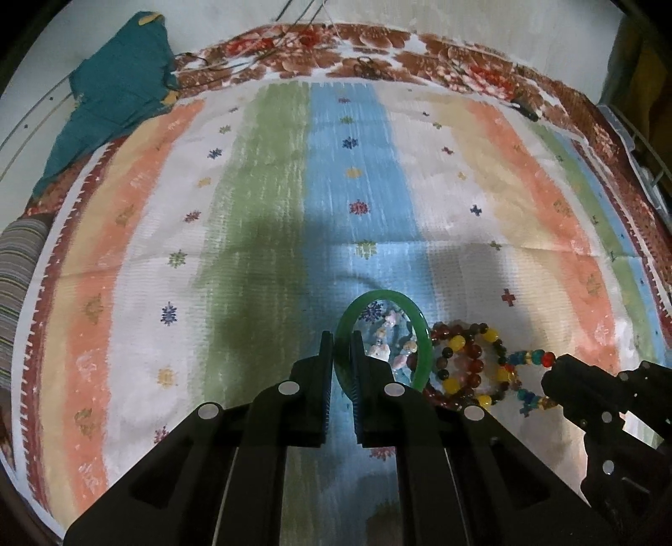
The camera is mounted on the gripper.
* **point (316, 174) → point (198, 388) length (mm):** 253
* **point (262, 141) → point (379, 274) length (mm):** 246
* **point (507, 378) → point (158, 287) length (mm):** 344
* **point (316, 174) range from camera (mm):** 283
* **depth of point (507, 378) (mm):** 186
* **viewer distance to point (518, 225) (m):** 0.26
